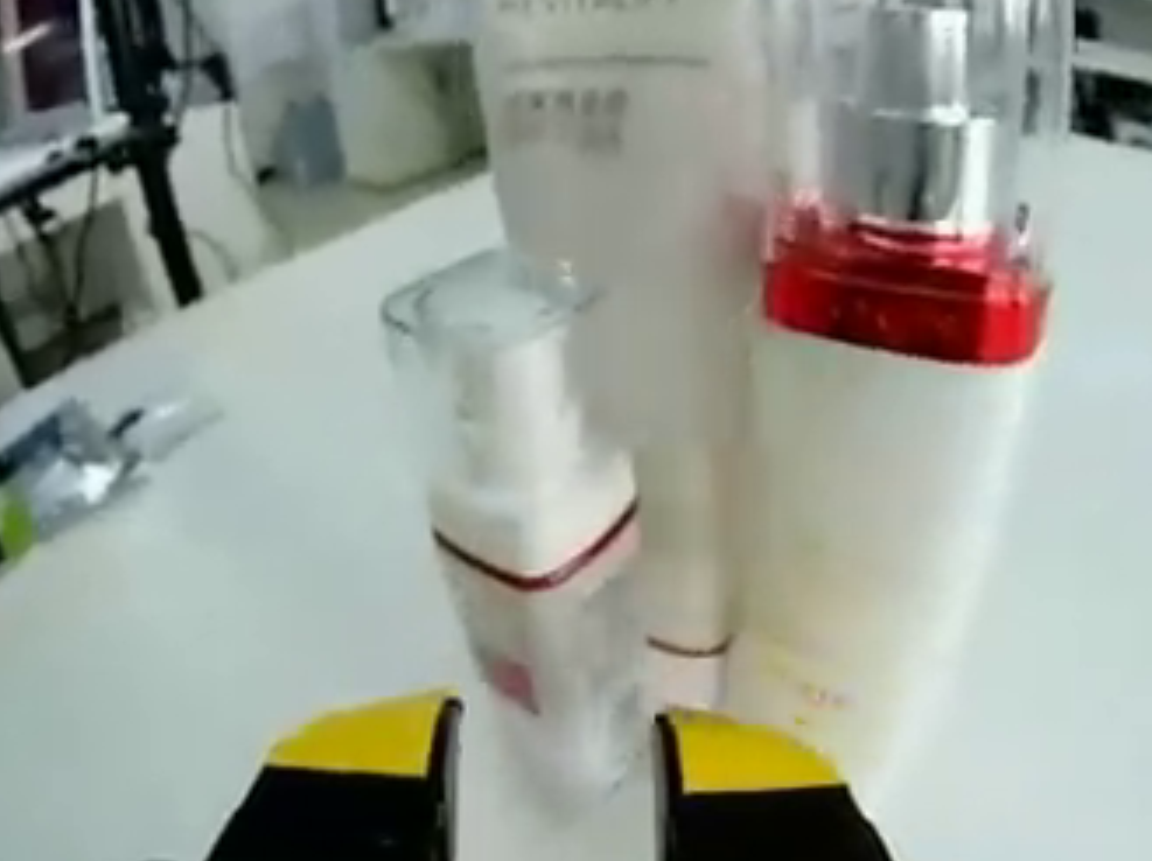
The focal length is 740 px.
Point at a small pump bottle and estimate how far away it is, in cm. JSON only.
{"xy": [533, 544], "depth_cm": 10.7}
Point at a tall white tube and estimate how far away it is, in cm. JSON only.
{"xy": [607, 159], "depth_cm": 10.7}
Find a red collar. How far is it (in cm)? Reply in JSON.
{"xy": [908, 299], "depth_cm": 8.0}
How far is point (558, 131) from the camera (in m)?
0.11
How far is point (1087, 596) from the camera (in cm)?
17.3
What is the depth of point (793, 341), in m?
0.09
